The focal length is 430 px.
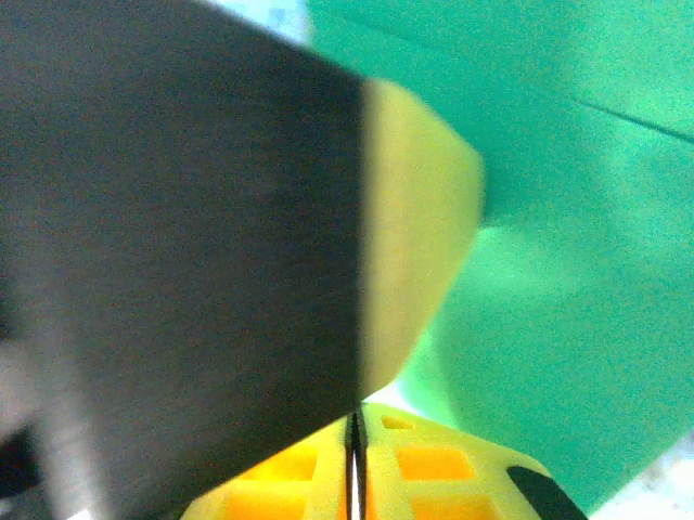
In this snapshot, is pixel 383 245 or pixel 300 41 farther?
pixel 300 41

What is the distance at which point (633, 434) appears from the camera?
0.236 feet

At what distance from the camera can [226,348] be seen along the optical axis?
4.1 cm

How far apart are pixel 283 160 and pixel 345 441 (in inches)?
2.07

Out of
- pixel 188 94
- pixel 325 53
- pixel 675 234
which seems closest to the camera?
pixel 188 94

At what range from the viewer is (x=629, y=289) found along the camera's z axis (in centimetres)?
6.6

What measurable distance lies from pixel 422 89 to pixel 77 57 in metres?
0.060

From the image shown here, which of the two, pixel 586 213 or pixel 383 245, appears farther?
pixel 586 213

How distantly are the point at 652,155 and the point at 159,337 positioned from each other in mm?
68

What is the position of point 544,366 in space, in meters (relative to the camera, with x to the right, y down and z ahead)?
(0.036, 0.019, 0.078)

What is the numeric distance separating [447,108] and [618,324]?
4.7 cm

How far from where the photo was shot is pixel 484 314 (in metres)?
0.082

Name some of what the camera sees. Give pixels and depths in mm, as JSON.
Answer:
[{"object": "paper", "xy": [563, 270], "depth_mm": 72}]

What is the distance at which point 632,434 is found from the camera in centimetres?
7.2

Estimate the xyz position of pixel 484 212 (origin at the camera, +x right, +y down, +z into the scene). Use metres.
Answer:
(0.025, -0.009, 0.077)

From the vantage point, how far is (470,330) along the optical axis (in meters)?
0.085

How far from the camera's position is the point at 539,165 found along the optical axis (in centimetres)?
6.9

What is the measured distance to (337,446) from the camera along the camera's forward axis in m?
0.068
